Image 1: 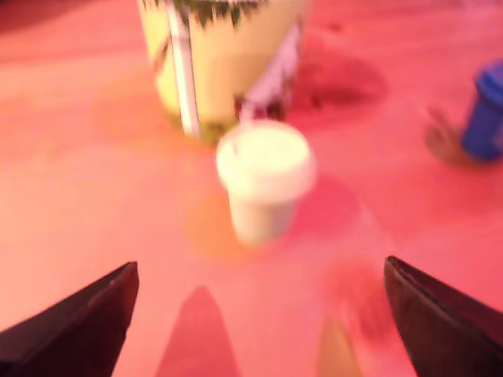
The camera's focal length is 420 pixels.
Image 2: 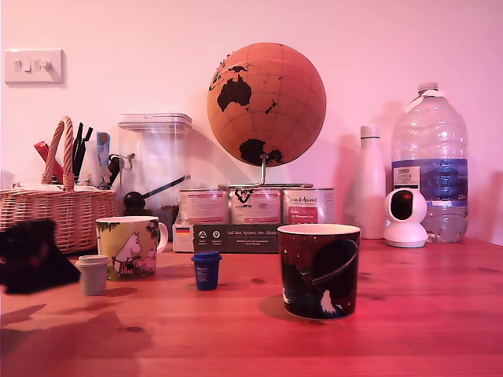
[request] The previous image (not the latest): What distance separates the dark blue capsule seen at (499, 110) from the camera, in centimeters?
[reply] Somewhere near 19.4 cm.
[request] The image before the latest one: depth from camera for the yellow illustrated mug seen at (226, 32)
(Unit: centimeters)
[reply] Maybe 16.5 cm.
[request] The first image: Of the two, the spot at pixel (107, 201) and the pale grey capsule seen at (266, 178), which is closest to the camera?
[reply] The closer one is the pale grey capsule seen at (266, 178).
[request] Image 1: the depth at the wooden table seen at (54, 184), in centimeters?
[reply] It's roughly 19.1 cm from the lens.
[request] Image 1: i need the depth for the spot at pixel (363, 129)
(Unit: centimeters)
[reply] Around 23.0 cm.
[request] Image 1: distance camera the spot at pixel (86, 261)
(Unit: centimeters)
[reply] About 16.5 cm.
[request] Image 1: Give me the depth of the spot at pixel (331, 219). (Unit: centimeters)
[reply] 18.6 cm from the camera.
